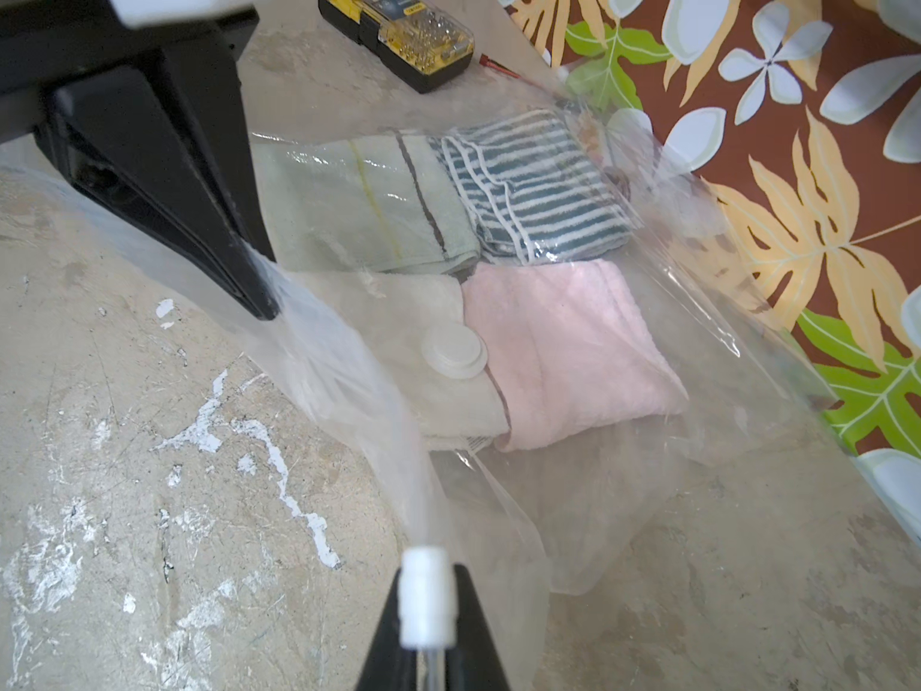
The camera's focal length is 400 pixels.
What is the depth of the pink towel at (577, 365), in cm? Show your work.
Actual span ≈ 15.1 cm
Edges: (553, 264), (592, 426)
Apparent span = √((592 - 553)² + (426 - 264)²) = 167 px
Distance = focal length · actual span / apparent span = 400 · 15.1 / 167 = 36.2 cm
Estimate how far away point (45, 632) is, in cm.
23.1
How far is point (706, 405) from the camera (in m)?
0.412
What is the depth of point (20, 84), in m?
0.091
